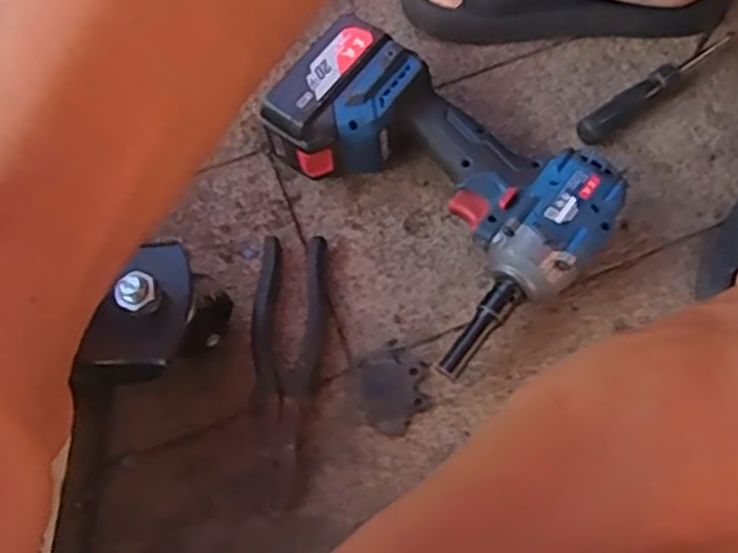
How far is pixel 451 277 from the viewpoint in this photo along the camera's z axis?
549 millimetres

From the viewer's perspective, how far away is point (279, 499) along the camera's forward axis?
0.477 m

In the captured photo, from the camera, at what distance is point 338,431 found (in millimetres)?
507

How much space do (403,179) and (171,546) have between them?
12.27 inches

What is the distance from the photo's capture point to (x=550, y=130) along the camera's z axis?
1.939ft

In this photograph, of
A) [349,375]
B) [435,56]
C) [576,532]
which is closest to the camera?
[576,532]

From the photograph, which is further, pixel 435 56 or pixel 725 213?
pixel 435 56

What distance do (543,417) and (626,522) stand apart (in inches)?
1.75

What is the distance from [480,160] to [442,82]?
120 mm

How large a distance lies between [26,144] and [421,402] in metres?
0.381

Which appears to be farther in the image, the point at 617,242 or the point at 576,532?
the point at 617,242

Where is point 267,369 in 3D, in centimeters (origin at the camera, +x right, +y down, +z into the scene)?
(-7.2, 6.5, 52.3)

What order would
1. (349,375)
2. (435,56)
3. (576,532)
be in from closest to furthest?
(576,532), (349,375), (435,56)

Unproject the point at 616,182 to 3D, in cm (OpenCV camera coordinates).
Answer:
(16.7, -6.3, 50.1)

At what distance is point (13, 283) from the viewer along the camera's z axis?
164 mm

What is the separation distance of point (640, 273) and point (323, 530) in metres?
0.287

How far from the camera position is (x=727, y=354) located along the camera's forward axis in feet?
0.878

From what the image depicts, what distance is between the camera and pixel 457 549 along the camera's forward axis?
0.811ft

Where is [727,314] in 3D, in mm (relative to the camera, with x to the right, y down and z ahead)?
(139, 15, 288)

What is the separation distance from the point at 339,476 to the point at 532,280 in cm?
18.3

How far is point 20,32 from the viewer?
17.2 cm

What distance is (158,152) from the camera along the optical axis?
0.617ft

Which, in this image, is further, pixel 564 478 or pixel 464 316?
pixel 464 316
